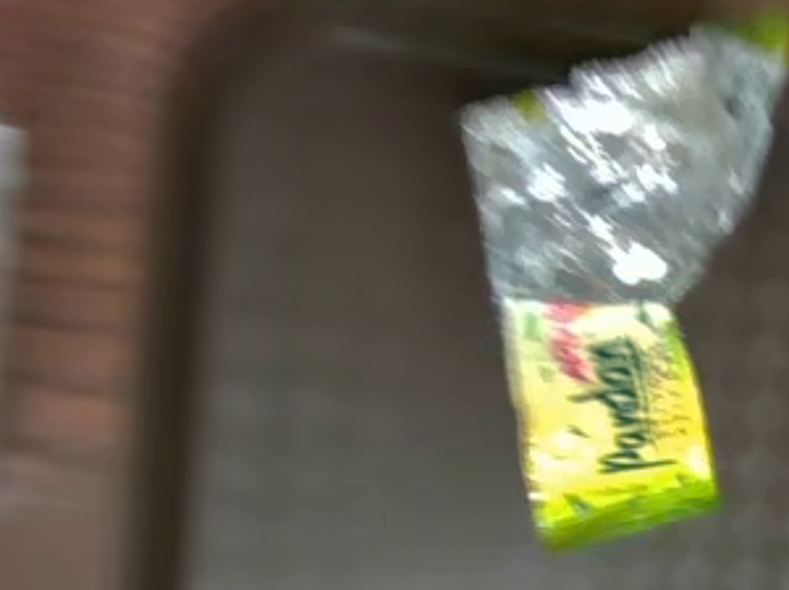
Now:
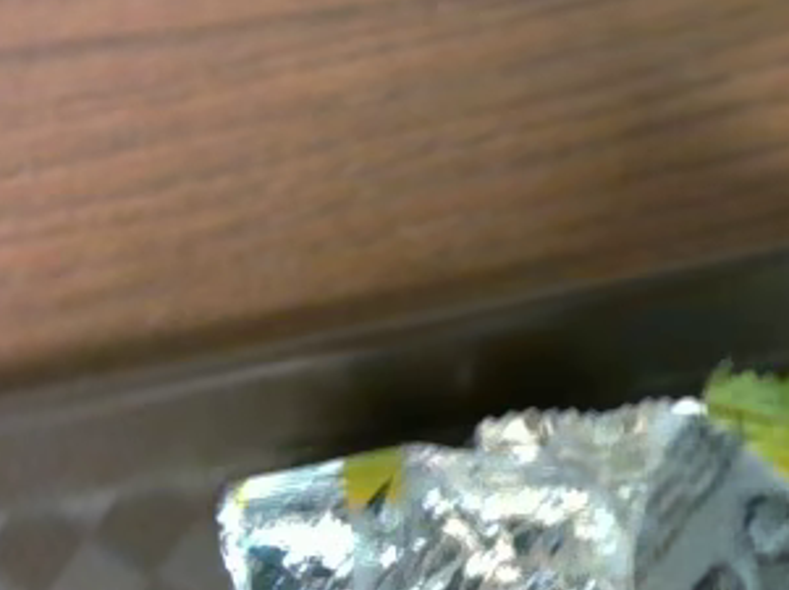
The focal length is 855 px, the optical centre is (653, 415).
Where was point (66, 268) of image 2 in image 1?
out of view
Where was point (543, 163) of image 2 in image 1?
out of view
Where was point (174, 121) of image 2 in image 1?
out of view
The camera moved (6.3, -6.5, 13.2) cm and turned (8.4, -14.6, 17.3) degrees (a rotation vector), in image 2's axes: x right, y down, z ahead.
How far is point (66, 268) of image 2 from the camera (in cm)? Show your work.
Match in image 1: out of view, so can't triangulate
Depth ≈ 14.2 cm
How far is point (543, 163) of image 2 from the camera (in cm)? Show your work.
Match in image 1: out of view, so can't triangulate
Depth ≈ 14.5 cm
